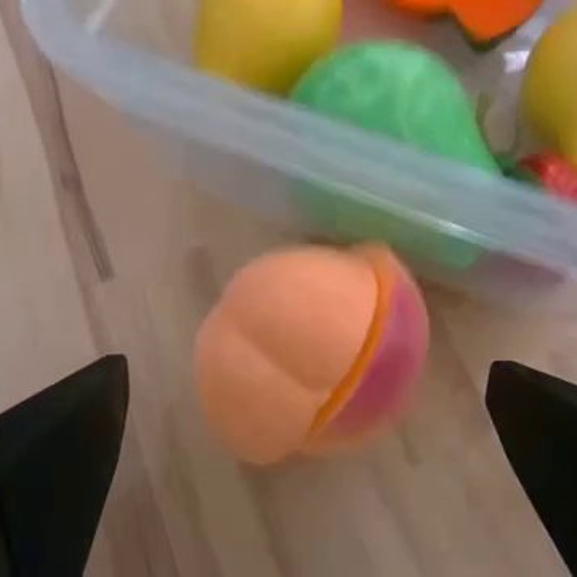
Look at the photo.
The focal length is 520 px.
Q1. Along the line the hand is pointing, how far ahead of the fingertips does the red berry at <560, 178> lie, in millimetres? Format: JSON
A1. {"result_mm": 45}

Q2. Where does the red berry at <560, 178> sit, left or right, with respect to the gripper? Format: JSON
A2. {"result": "right"}

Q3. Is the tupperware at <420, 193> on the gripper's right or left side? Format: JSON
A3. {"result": "right"}

